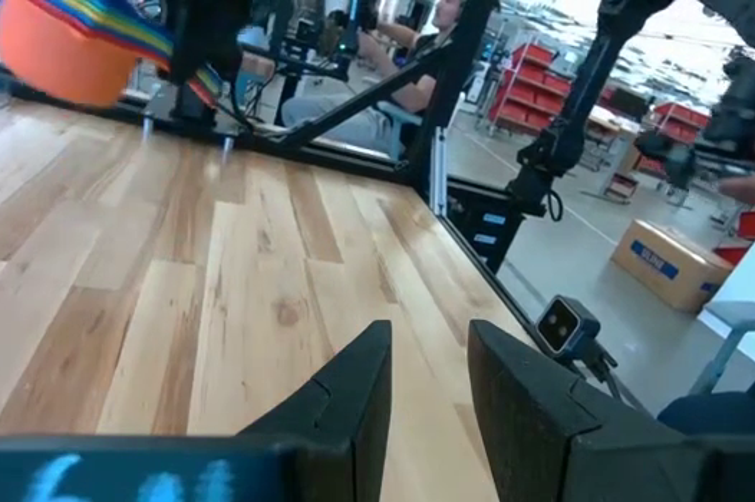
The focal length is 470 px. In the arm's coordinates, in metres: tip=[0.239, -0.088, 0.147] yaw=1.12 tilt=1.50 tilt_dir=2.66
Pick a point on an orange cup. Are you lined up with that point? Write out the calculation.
Orange cup: pixel (63, 62)
Where the gripper would land, going straight down: below the image
Gap right in the image ~ -0.235 m
Gap up in the image ~ 0.241 m
Image right, in the arm's axes = (cos(yaw), sin(yaw)) = (cos(1.12), sin(1.12)) = (0.436, 0.900)
Image up, in the arm's axes = (-sin(yaw), cos(yaw)) = (-0.900, 0.436)
Move = gap right * image right + gap up * image up = -0.235 * (0.436, 0.900) + 0.241 * (-0.900, 0.436) = (-0.319, -0.106) m
Goal = tip + move = (0.239, -0.088) + (-0.319, -0.106) = (-0.080, -0.194) m
Distance to move = sqrt((-0.319)**2 + (-0.106)**2) = 0.336 m
Lined up (within 0.02 m)? 0.336 >= 0.02, so no
